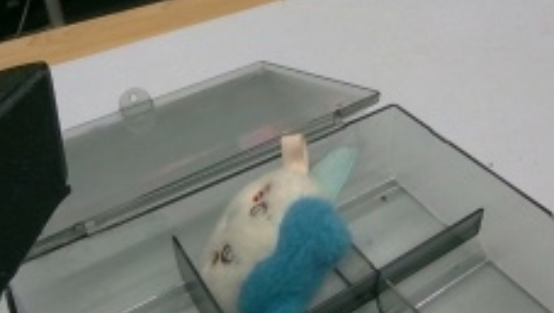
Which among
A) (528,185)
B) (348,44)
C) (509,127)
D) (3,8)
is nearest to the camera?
(528,185)

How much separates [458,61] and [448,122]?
0.253 ft

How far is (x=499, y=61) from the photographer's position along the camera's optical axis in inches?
14.82

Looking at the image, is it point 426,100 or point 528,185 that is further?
point 426,100

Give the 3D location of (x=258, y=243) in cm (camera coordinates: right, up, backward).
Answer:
(-0.7, -3.2, -20.2)

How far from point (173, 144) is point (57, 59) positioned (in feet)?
0.602

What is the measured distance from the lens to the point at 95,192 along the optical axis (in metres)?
0.278

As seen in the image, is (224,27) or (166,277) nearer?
(166,277)

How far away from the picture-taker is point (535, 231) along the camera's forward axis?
0.212 m

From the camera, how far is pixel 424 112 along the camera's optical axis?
1.087ft

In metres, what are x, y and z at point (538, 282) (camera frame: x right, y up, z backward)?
(0.107, -0.052, -0.222)

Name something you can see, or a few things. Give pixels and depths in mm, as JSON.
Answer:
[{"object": "divider", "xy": [431, 241], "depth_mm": 219}, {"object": "box", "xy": [540, 258], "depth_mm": 215}]

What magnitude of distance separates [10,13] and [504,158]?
1.999 metres

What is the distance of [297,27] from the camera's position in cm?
42.4

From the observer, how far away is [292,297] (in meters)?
0.198

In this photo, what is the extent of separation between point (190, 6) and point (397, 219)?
1.076 feet

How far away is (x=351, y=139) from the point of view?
255 mm

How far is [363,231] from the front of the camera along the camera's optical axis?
0.257m
